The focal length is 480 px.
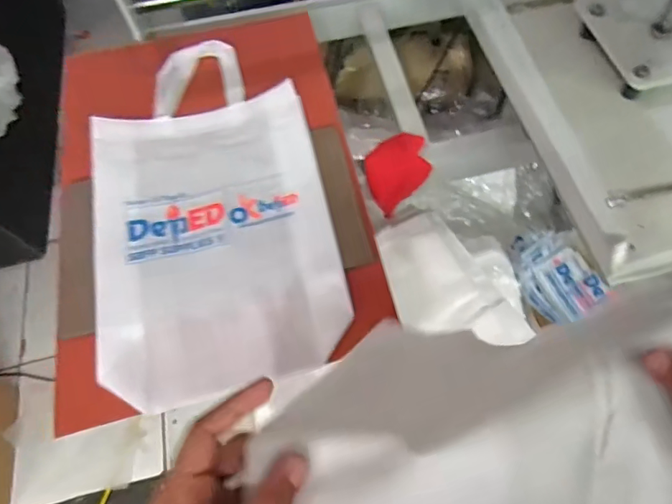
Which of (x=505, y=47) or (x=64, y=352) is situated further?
(x=505, y=47)

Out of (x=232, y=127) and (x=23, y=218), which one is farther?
(x=23, y=218)

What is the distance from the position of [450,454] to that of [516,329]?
1.867ft

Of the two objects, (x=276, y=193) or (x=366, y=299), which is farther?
(x=276, y=193)

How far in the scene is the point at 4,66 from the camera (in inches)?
58.40

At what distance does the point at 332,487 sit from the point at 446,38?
1.51m

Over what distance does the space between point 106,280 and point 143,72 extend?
0.36m

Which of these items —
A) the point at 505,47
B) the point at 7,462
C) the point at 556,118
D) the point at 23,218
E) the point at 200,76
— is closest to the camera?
the point at 556,118

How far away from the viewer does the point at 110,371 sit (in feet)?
1.86

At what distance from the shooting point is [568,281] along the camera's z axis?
3.154ft

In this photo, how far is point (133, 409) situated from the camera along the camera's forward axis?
1.826 ft

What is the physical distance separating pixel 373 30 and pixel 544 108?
1.431 ft

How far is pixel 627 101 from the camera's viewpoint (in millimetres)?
624

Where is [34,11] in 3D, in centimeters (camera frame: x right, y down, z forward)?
(-94.0, -75.7, 160.5)

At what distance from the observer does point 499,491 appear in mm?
270

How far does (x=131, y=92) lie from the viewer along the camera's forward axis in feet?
2.52

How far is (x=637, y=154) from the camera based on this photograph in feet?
2.07

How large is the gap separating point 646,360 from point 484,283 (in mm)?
573

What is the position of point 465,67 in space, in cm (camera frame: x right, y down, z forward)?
(42.5, -59.9, 151.9)

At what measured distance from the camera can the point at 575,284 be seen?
3.154ft

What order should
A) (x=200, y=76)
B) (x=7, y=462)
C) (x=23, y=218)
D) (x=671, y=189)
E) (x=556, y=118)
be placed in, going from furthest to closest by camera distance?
1. (x=23, y=218)
2. (x=7, y=462)
3. (x=200, y=76)
4. (x=556, y=118)
5. (x=671, y=189)

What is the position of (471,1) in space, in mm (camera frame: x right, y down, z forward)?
(219, -404, 750)

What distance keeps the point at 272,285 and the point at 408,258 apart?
0.30m
